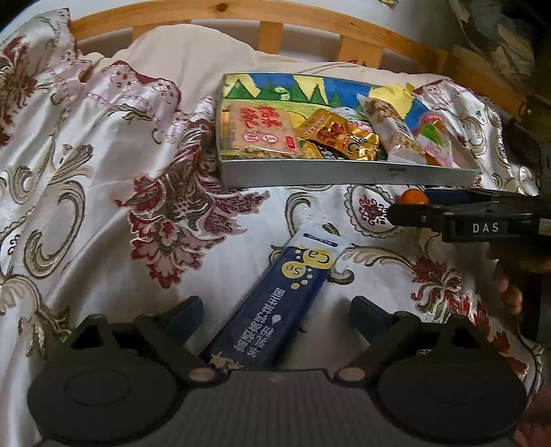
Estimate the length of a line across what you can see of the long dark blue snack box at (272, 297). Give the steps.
True span ≈ 3.8 cm
Opposite edges: (256, 284), (302, 321)
Apparent span = √((302 − 256)² + (321 − 284)²) = 59 px
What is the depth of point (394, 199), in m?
0.259
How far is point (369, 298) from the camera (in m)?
0.165
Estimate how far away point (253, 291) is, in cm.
16.1
